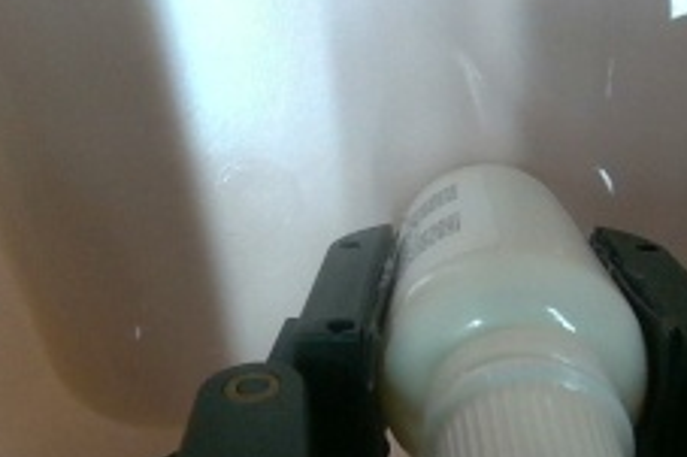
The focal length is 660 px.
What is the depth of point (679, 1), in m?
0.11
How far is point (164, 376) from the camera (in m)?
0.14
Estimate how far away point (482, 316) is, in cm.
7.5
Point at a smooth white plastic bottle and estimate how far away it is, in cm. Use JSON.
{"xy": [512, 367], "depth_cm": 6.9}
